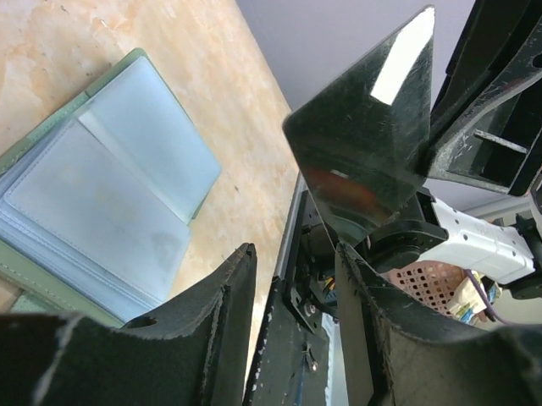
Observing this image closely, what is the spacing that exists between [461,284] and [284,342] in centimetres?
55.8

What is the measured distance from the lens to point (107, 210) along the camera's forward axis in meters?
0.189

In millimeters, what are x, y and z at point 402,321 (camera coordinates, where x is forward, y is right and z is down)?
(70, 26, 23)

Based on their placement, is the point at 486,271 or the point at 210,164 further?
the point at 486,271

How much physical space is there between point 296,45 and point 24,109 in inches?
19.62

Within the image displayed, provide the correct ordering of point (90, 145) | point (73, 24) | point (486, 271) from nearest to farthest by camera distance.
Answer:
point (90, 145) → point (73, 24) → point (486, 271)

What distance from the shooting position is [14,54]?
0.186m

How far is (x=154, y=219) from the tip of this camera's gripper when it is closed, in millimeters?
98

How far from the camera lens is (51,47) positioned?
8.14 inches

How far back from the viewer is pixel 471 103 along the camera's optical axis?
6.05 inches

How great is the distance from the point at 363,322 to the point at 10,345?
0.067 metres

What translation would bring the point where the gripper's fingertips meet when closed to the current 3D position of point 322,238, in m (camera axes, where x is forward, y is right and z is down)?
(0.263, 0.049, 0.020)

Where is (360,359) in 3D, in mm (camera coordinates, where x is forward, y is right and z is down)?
(86, 21, 38)

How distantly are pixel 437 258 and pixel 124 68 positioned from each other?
1.141 feet

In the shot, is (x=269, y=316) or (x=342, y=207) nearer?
(x=342, y=207)

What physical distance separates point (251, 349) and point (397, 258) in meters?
0.166

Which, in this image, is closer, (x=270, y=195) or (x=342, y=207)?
(x=342, y=207)

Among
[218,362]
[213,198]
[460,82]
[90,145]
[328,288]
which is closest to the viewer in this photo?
[218,362]

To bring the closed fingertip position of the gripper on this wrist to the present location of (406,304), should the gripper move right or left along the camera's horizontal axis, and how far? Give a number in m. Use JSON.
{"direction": "right", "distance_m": 0.022}

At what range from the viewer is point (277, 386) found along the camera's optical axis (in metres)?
0.294

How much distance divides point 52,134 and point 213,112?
0.617 ft

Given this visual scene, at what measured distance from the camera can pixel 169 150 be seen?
240mm

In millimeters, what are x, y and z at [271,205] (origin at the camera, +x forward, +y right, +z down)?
(402, 1, 2)

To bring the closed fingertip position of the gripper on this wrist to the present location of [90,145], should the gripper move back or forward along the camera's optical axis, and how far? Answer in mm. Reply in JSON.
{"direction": "forward", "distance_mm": 41}

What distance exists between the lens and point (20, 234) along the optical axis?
15.2cm

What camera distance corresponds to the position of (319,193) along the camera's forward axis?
0.125m

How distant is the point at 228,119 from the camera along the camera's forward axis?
0.375m
